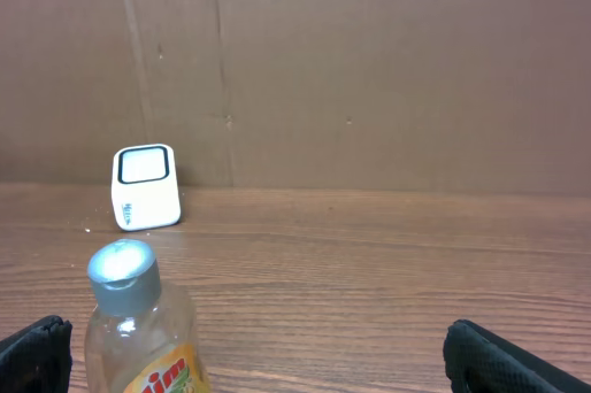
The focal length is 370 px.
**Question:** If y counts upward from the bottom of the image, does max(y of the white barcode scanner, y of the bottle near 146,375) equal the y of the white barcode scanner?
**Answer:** yes

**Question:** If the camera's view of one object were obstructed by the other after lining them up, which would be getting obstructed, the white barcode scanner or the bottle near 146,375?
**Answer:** the white barcode scanner

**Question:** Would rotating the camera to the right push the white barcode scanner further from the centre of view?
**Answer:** yes

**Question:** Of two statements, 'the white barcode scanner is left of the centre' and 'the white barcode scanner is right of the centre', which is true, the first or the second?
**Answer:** the first

